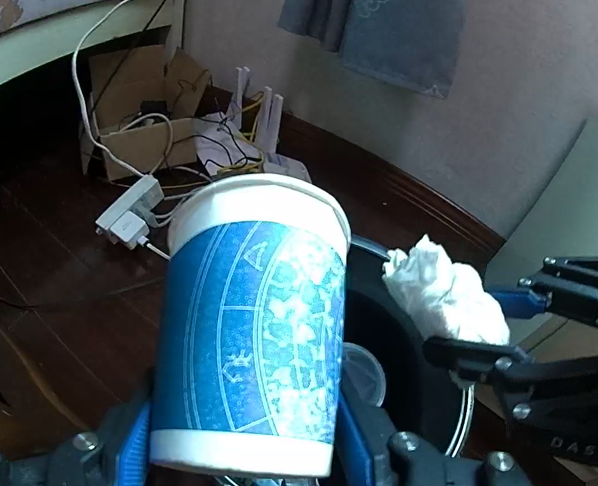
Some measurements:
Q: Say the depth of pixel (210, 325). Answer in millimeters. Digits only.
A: 81
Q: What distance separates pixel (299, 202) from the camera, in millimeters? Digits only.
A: 104
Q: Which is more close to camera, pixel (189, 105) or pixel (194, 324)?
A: pixel (194, 324)
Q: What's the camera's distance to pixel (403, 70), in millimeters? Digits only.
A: 446
